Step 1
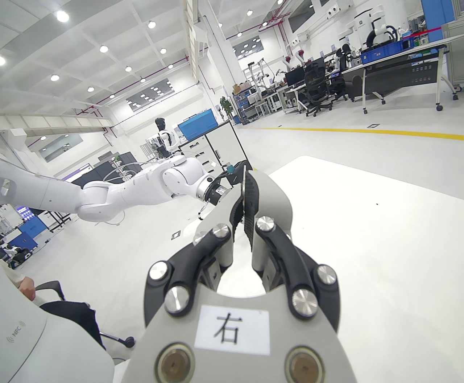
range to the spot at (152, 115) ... 20 ft
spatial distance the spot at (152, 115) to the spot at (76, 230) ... 14 ft
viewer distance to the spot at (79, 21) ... 9 ft
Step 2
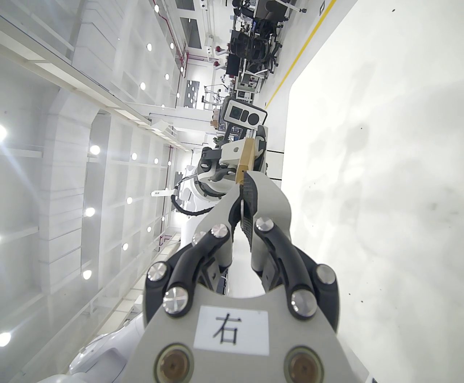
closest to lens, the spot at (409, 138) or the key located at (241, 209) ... the key located at (241, 209)
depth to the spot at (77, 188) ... 10 ft
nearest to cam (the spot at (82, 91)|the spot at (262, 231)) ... the spot at (262, 231)
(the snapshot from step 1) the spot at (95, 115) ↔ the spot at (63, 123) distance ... 4 ft
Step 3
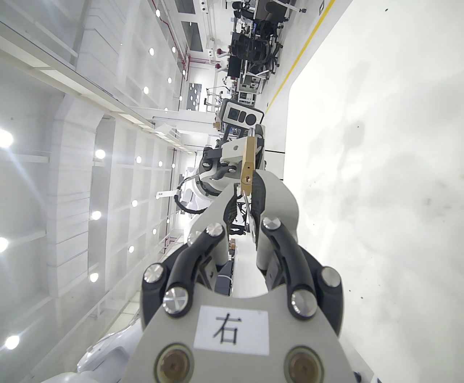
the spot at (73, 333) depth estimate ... 10 ft
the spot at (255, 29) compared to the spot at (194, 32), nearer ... the spot at (255, 29)
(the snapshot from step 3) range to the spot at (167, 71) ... 19 ft
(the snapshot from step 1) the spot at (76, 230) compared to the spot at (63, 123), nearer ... the spot at (76, 230)
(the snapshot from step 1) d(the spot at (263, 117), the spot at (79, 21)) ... 18 ft
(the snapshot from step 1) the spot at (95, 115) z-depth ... 19 ft
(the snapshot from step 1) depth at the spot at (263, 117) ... 21 ft
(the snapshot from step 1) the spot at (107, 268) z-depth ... 8 ft
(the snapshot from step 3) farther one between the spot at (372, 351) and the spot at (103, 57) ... the spot at (103, 57)
